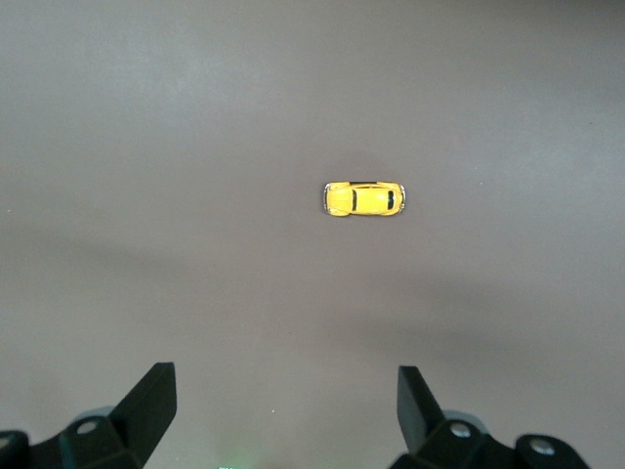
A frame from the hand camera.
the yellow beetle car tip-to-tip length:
113 mm.
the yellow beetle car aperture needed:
45 mm.
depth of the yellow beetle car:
519 mm.
